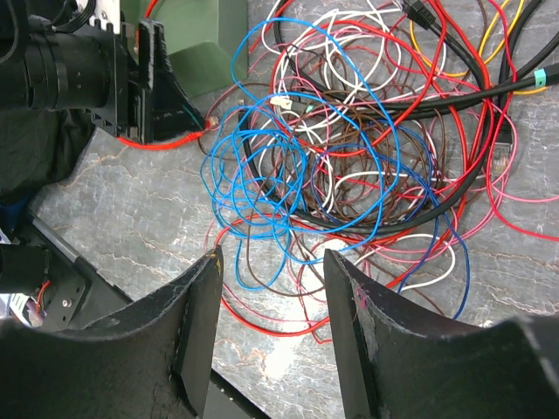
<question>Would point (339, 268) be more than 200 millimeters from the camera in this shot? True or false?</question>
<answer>False.</answer>
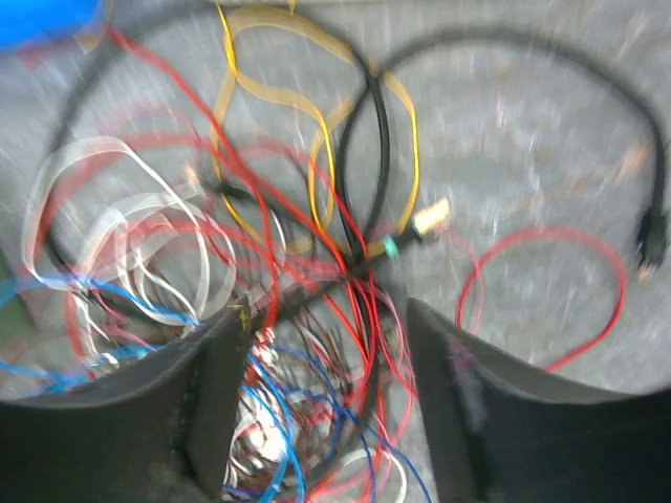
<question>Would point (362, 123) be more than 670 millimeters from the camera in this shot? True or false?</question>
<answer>False.</answer>
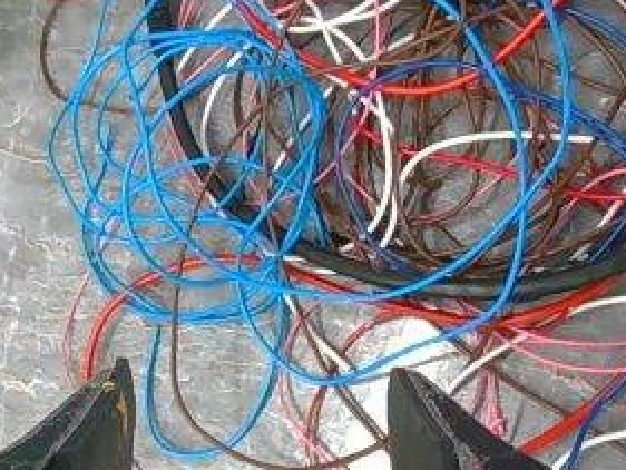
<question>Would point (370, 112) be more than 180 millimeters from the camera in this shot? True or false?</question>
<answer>True.</answer>
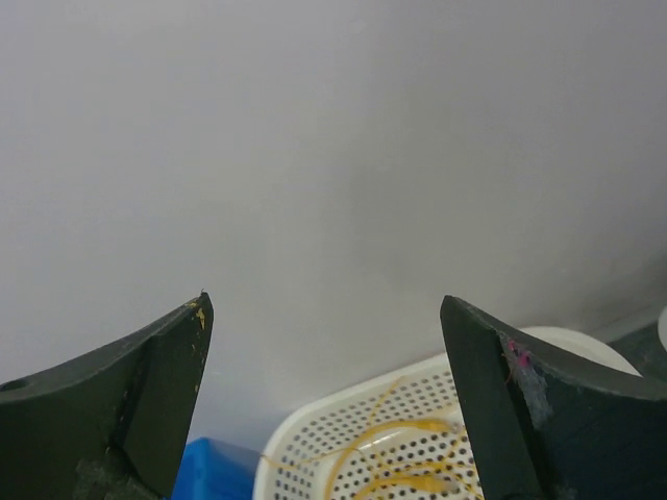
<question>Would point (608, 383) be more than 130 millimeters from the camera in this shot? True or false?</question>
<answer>False.</answer>
